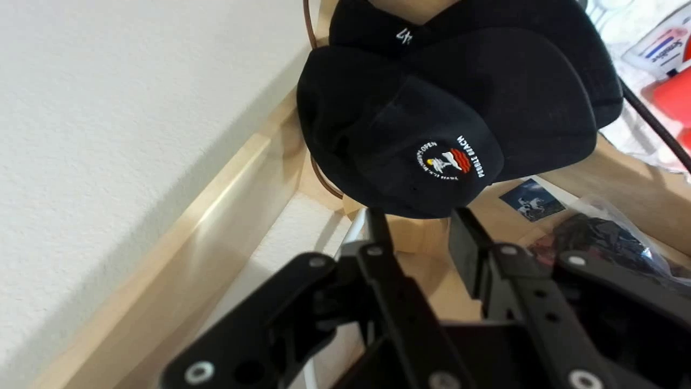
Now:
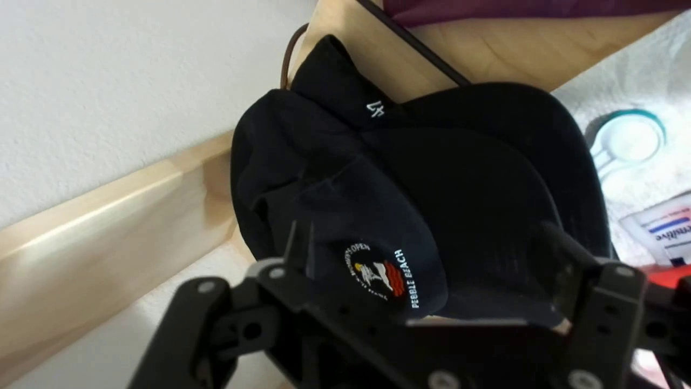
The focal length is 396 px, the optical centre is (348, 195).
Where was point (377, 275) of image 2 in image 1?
[446, 162]
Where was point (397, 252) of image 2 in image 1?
[459, 138]
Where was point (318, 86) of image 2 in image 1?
[353, 33]
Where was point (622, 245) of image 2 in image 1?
[627, 76]
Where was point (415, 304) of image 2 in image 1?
[481, 174]
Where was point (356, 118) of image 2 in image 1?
[392, 48]
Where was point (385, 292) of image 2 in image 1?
[456, 173]
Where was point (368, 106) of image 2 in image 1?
[397, 35]
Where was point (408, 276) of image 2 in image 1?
[471, 154]
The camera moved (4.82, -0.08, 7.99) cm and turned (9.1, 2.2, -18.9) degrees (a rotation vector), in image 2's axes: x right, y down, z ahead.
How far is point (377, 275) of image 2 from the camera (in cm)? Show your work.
Same point in image 1: (446, 162)
Lens distortion: small
Corrected for the turn = (446, 162) rotated by (-9.1, -2.2, 18.9) degrees = (426, 255)
Disparity in x = 426 - 377 = 49 px
Pixels from centre = 426 - 348 = 78 px
Depth = (focal length * move right - pixels from centre * move ahead) / disparity = (396 * 4.82 - 78 * 7.99) / 49 = (1908.72 - 623.22) / 49 = 1285.5 / 49 = 26.2 cm
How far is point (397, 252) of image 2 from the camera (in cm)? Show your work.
Same point in image 1: (459, 138)
Lens distortion: small
Corrected for the turn = (459, 138) rotated by (-9.1, -2.2, 18.9) degrees = (445, 236)
Disparity in x = 445 - 397 = 48 px
Pixels from centre = 445 - 348 = 97 px
Depth = (focal length * move right - pixels from centre * move ahead) / disparity = (396 * 4.82 - 97 * 7.99) / 48 = (1908.72 - 775.03) / 48 = 1133.69 / 48 = 23.6 cm
